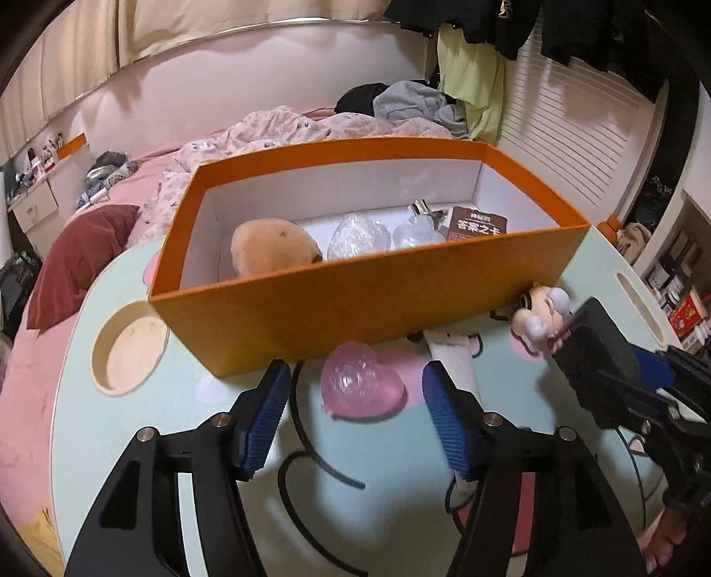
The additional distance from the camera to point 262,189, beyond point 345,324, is 6.0 cm.
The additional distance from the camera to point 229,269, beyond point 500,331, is 2.3 cm.
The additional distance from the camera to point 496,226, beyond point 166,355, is 2.4 cm.
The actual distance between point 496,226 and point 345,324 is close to 12.1 cm.
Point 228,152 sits 80.1 cm from the camera.
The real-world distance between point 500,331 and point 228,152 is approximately 99.9 cm.
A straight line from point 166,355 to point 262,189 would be 13.4 cm long.
